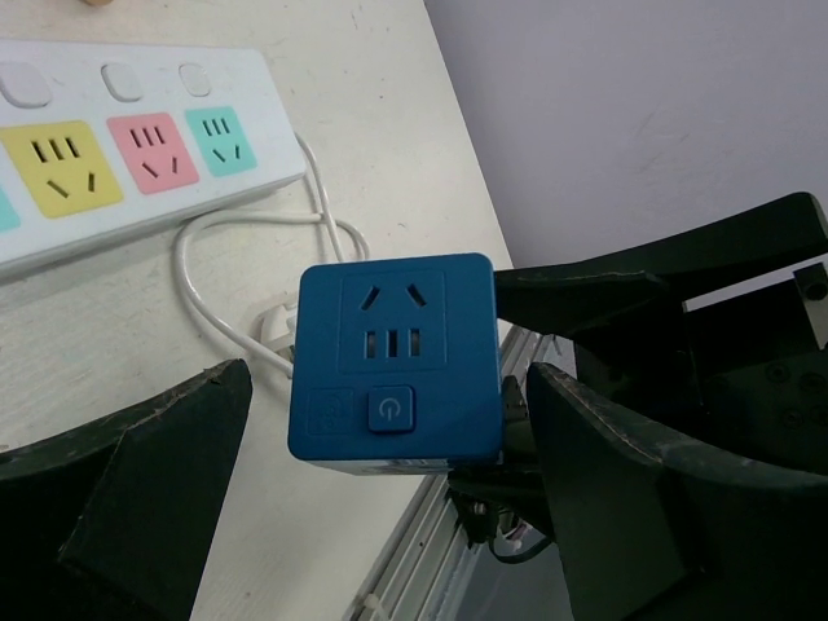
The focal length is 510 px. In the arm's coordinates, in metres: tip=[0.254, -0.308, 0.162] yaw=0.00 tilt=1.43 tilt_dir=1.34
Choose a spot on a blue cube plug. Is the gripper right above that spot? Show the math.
Blue cube plug: at (397, 362)
Going straight down, the gripper lands at: (386, 372)
Offset right in the image ≈ -0.006 m, after correcting for the viewing angle (in raw pixels, the point is right of the landing spot)
Offset up in the image ≈ 0.000 m
Image right, in the arm's axes = (cos(yaw), sin(yaw)) = (cos(0.00), sin(0.00)) = (1.000, 0.000)
Image up, in the arm's axes = (-sin(yaw), cos(yaw)) = (0.000, 1.000)
Move = offset right × image right + offset up × image up = -0.006 × (1.000, 0.000) + 0.000 × (0.000, 1.000) = (-0.006, 0.000) m
New position = tip + move = (0.254, -0.308) + (-0.006, 0.000) = (0.248, -0.308) m
Distance to move = √((-0.006)² + 0.000²) = 0.006 m
Lined up (within 0.02 m)? 0.006 < 0.02, so yes
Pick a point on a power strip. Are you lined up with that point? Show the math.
Power strip: at (127, 141)
Going straight down, the gripper lands at: (386, 372)
Offset right in the image ≈ -0.041 m
Offset up in the image ≈ 0.110 m
Image right, in the arm's axes = (cos(yaw), sin(yaw)) = (cos(0.00), sin(0.00)) = (1.000, 0.000)
Image up, in the arm's axes = (-sin(yaw), cos(yaw)) = (0.000, 1.000)
Move = offset right × image right + offset up × image up = -0.041 × (1.000, 0.000) + 0.110 × (0.000, 1.000) = (-0.041, 0.110) m
New position = tip + move = (0.254, -0.308) + (-0.041, 0.110) = (0.213, -0.198) m
Distance to move = √((-0.041)² + 0.110²) = 0.117 m
Lined up (within 0.02 m)? 0.117 ≥ 0.02, so no
